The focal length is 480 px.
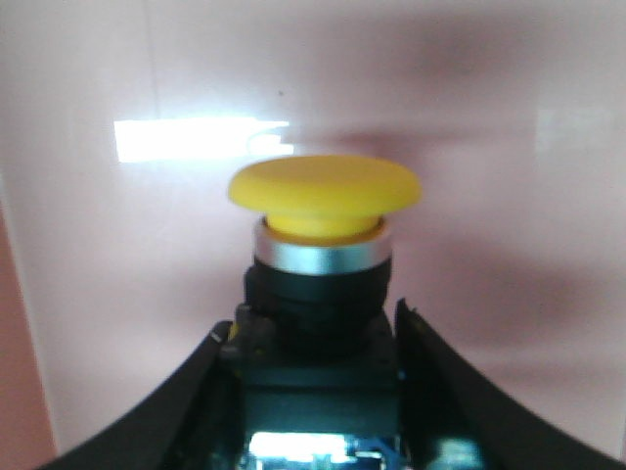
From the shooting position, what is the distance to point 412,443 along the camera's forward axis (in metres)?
0.10

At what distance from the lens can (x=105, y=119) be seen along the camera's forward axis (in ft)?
0.51

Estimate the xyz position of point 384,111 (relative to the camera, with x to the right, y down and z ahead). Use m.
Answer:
(0.024, -0.036, 0.153)

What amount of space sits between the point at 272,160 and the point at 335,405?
0.05 meters

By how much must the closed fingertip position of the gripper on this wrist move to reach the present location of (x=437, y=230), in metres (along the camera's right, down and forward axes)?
(0.040, -0.030, 0.046)

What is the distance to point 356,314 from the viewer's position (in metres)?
0.09

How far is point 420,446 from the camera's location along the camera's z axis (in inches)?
3.75

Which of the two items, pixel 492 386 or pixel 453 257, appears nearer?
pixel 492 386

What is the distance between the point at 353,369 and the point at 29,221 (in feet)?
0.42

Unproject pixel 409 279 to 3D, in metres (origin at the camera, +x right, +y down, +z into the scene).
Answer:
(0.034, 0.019, 0.167)

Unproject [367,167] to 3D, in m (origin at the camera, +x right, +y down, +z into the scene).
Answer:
(0.012, -0.011, 0.099)

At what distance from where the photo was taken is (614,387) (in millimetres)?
177

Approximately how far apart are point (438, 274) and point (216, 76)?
98 millimetres

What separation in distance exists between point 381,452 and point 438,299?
0.275 ft

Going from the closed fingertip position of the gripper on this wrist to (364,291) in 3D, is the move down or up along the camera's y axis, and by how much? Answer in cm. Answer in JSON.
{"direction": "up", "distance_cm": 1.9}

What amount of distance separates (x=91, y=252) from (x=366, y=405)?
11.5cm

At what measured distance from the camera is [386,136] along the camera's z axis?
15.5 cm

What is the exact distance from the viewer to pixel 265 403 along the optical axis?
9.0 centimetres

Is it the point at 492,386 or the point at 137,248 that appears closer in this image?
the point at 492,386

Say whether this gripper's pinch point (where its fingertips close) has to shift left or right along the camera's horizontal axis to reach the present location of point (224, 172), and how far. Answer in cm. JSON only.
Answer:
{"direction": "left", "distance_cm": 3.1}

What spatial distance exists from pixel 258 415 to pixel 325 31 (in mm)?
111

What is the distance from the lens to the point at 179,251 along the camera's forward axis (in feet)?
0.54

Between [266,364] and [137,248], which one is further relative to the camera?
[137,248]

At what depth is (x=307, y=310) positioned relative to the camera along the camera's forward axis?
0.295 ft

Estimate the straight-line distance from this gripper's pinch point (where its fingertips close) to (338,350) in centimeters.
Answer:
2.5
